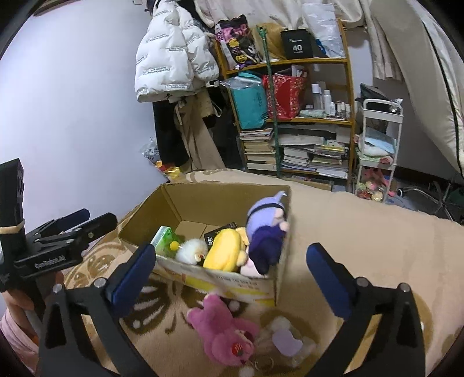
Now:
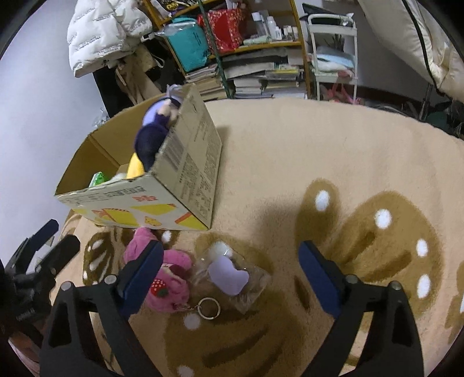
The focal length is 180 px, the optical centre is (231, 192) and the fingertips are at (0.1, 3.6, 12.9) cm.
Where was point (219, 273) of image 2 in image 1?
[280, 340]
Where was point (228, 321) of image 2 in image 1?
[277, 373]
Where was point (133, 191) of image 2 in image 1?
[243, 282]
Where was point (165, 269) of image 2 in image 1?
[241, 335]
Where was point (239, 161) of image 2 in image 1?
[304, 254]
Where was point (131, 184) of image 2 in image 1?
[248, 280]
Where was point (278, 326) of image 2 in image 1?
out of view
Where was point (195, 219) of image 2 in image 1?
[272, 301]
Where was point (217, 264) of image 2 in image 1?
[280, 334]
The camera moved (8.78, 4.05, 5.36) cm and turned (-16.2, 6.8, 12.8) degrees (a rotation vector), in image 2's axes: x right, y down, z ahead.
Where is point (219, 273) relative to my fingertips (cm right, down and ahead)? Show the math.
Same point in image 1: (280, 340)
Lens distortion: too large to triangulate
Estimated depth ≈ 16.3 cm
Right of the camera ≈ -1.2 cm
Down from the camera ≈ 7.9 cm
From the fingertips = (right, down, depth) − fingertips = (-1.2, 7.9, 16.3) − (0.1, 3.6, 12.9) = (-1.3, 4.3, 3.4) cm
If I closed now, would that point be between the fingertips? no
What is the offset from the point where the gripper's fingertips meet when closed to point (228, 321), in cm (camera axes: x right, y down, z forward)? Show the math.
Same point in image 1: (277, 373)
Lens distortion: too large to triangulate
Estimated depth ≈ 14.3 cm
Right of the camera ≈ -0.3 cm
Down from the camera ≈ 12.6 cm
From the fingertips = (right, down, depth) − fingertips = (-0.3, 12.6, 14.3) − (0.1, 3.6, 12.9) = (-0.4, 9.0, 1.4) cm
If I closed now, would that point be between the fingertips? no
